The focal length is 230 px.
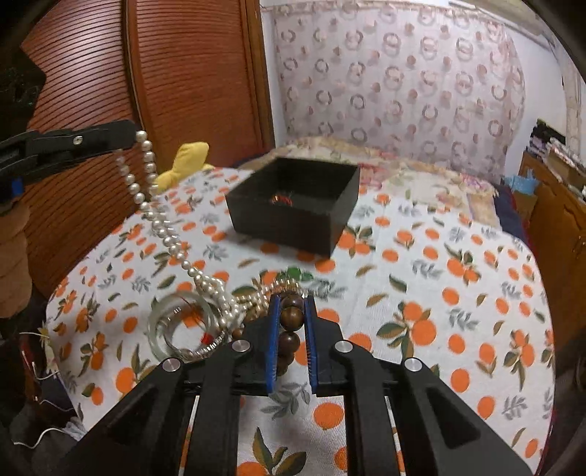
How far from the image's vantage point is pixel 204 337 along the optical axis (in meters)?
0.178

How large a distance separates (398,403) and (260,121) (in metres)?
1.464

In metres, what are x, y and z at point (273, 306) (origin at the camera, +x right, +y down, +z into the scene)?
(-0.009, 0.031, 0.113)

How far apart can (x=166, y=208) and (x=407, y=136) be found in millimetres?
1985

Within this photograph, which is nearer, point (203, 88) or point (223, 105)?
point (203, 88)

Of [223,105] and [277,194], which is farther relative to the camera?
[223,105]

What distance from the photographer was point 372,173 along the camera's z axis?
3.442ft

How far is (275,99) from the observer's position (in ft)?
6.375

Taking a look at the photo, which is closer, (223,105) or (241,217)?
(241,217)

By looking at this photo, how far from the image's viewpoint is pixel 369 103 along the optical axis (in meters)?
1.602

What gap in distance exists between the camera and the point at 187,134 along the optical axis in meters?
0.842

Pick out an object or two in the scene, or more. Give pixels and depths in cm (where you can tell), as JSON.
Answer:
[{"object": "brown wooden bead strand", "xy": [291, 318]}, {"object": "open black box", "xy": [293, 208], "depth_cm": 21.4}, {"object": "orange-print cloth", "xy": [439, 293], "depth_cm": 18.7}]

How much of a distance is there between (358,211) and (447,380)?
0.776 ft

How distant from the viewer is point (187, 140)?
2.796ft

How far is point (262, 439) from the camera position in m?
0.113

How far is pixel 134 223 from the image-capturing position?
0.343 meters

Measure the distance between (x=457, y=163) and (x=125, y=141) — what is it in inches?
86.65

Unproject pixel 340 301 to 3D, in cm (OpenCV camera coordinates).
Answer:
(4.4, 4.9, 19.6)
